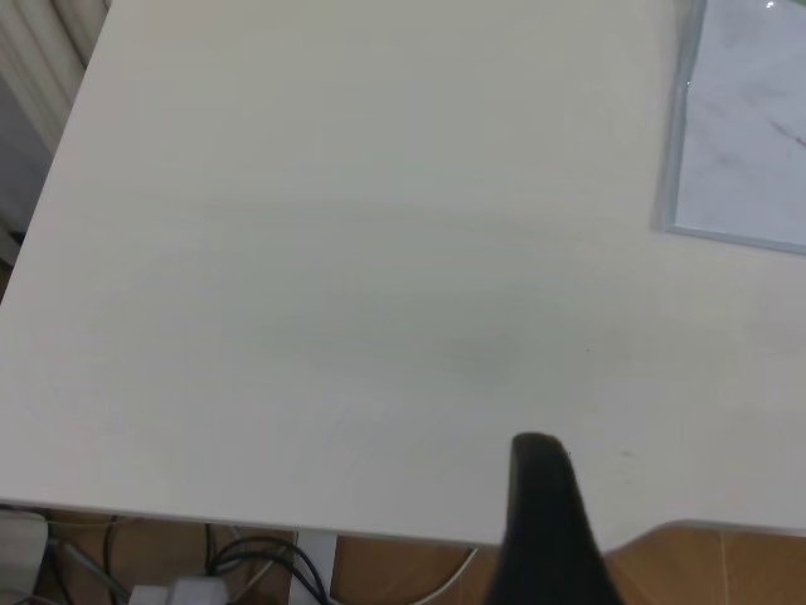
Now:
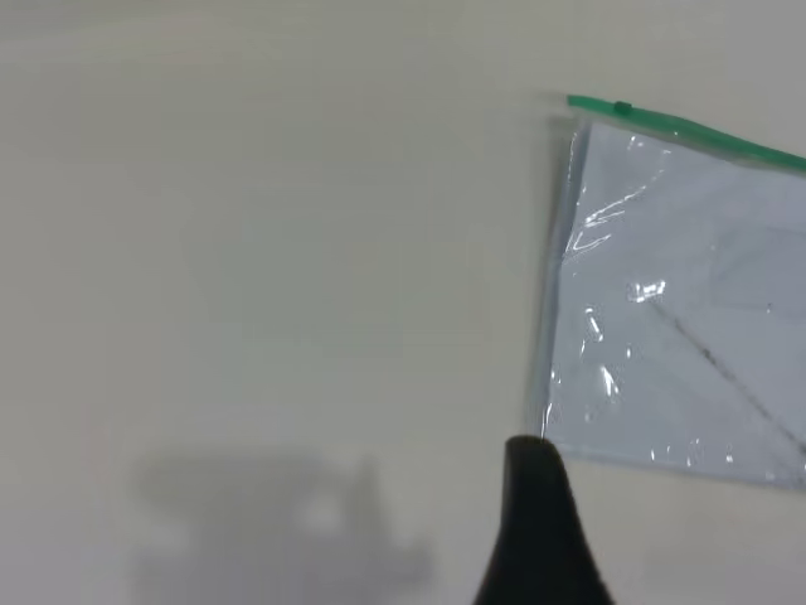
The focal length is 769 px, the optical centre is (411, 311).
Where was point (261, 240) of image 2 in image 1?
[426, 72]
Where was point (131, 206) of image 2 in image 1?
[326, 49]
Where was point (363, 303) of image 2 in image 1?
[510, 117]
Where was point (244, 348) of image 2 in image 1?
[411, 145]
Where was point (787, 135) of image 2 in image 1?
out of view
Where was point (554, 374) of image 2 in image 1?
[683, 174]
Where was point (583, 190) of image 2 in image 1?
[707, 39]
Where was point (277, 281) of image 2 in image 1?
[439, 101]
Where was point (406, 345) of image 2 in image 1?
[547, 148]
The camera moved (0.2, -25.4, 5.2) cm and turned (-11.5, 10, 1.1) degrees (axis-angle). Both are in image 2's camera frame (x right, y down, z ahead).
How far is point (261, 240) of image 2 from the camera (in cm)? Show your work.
In image 1: (426, 72)
Lens distortion: small
Corrected for the turn = (426, 72) rotated by (11.5, -10, -1.1) degrees = (279, -115)
Parallax in y = -115 - 240 = -355 px
Pixels from centre = -115 - 311 = -426 px
Depth = (focal length · move down - pixels from centre · move ahead) / parallax = (769 · (-25.4) - (-426) · 5.2) / (-355) = (-19532.6 - (-2215.2)) / (-355) = -17317.4 / (-355) = 48.8 cm
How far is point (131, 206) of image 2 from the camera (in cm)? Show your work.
In image 1: (326, 49)
Lens distortion: small
Corrected for the turn = (326, 49) rotated by (11.5, -10, -1.1) degrees = (162, -150)
Parallax in y = -150 - 206 = -356 px
Pixels from centre = -150 - 311 = -461 px
Depth = (focal length · move down - pixels from centre · move ahead) / parallax = (769 · (-25.4) - (-461) · 5.2) / (-356) = (-19532.6 - (-2397.2)) / (-356) = -17135.4 / (-356) = 48.1 cm
